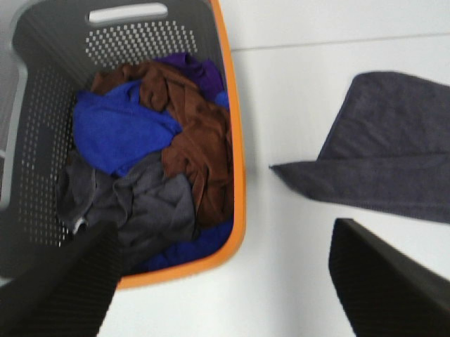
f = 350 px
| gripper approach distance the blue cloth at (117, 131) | 15.1 in |
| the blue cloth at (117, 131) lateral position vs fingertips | Left by 5.8 in |
